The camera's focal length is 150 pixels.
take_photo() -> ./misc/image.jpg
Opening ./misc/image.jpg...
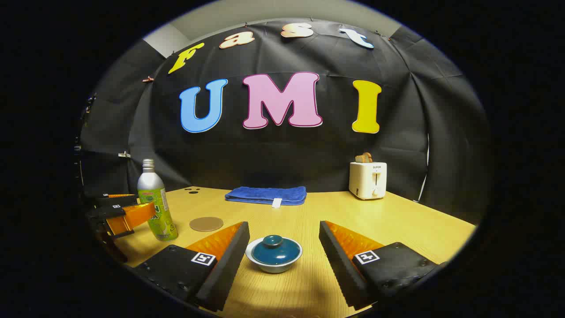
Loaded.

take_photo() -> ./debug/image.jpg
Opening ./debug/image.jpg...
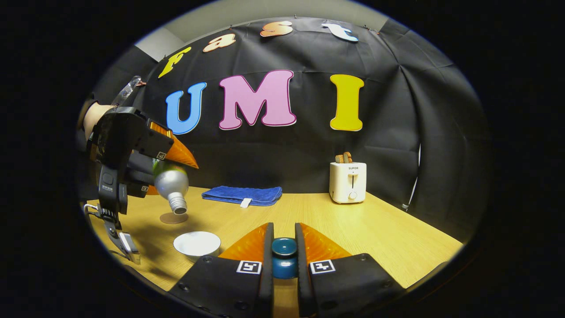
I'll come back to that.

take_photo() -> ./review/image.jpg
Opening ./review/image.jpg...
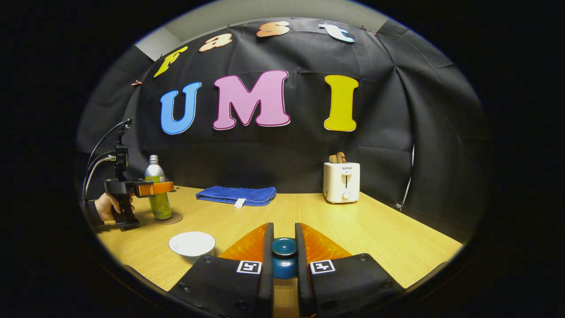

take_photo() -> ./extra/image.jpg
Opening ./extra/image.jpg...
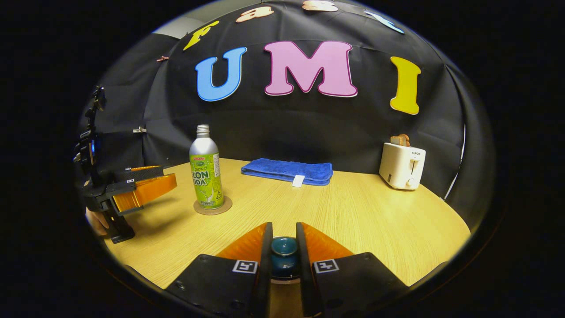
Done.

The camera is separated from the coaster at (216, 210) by 28.6 centimetres.
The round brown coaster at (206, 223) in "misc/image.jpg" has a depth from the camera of 32.9 centimetres.
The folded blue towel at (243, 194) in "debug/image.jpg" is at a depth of 63.7 centimetres.
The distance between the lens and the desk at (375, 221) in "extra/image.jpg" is 24.6 centimetres.
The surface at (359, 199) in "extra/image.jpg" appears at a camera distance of 36.1 centimetres.
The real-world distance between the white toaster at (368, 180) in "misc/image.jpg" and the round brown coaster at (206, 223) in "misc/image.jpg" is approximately 61.8 centimetres.
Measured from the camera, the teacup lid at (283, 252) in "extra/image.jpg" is 9.5 centimetres away.
